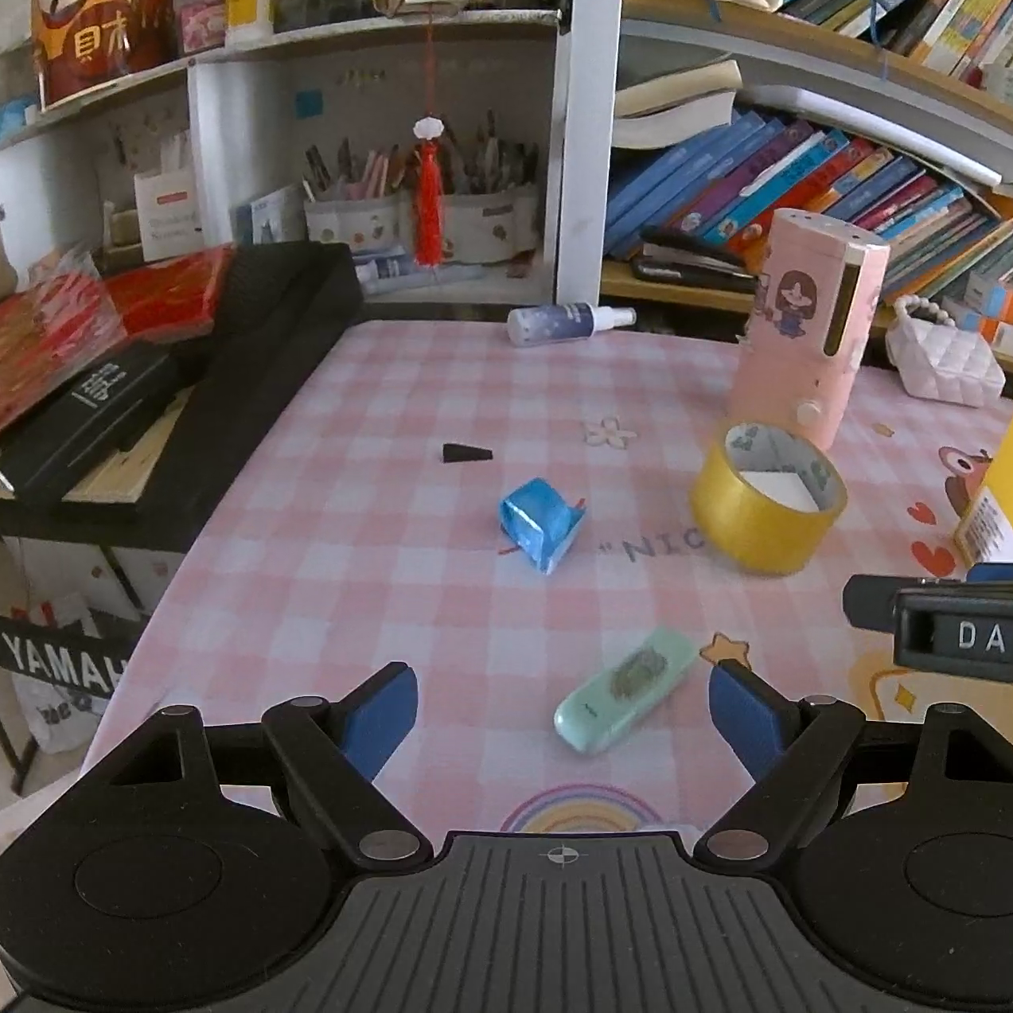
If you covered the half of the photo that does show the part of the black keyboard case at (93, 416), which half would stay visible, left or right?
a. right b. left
a
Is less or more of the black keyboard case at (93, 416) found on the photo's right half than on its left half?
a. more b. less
b
